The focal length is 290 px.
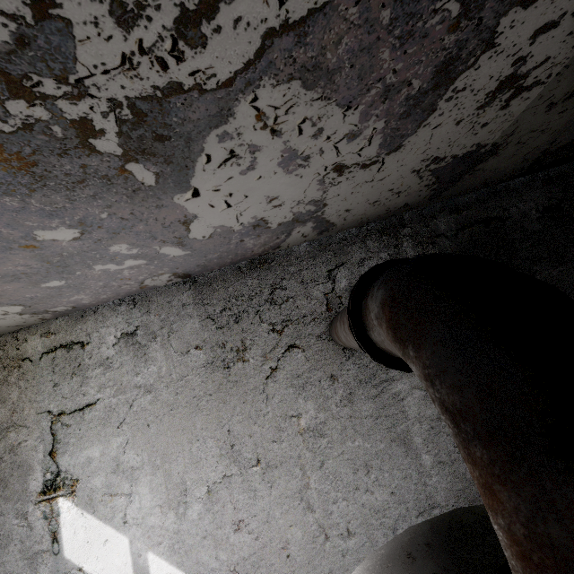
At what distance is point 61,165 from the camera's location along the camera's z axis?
2145mm

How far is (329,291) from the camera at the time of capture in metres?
5.17

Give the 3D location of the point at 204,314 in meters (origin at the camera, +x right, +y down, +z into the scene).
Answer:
(-1.53, 0.50, 5.28)

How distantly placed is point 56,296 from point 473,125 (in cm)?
614

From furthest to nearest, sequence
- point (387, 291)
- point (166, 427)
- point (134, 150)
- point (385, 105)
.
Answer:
1. point (166, 427)
2. point (385, 105)
3. point (134, 150)
4. point (387, 291)

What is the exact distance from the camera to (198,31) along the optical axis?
1.56 meters

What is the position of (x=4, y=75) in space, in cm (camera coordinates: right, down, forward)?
(-147, -110, 150)

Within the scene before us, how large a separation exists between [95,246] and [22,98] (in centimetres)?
201

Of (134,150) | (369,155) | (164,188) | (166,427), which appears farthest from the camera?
(166,427)

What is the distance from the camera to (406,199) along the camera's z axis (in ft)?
15.5

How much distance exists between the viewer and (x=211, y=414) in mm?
4953

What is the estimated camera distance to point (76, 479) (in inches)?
195

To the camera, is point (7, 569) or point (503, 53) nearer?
point (503, 53)

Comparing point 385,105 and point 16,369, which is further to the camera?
point 16,369

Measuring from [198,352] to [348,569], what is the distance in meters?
4.10

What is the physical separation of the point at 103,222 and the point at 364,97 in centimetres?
276

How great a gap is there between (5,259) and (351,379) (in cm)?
488

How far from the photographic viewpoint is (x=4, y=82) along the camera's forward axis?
1529mm

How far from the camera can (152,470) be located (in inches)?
192

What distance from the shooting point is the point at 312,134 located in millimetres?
2594

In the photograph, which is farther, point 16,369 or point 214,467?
point 16,369

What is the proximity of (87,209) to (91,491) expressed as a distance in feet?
16.3

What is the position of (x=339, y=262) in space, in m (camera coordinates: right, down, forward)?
(0.96, -0.45, 5.25)
